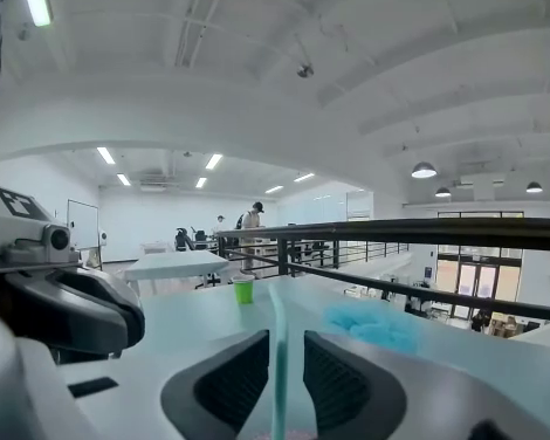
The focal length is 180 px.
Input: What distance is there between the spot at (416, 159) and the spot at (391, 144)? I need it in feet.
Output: 3.6 ft.
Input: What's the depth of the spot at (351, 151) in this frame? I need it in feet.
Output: 12.6 ft.
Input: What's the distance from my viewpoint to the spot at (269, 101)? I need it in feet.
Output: 9.3 ft.
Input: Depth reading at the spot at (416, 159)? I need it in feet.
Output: 14.0 ft.
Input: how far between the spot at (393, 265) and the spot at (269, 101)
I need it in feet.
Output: 18.3 ft.
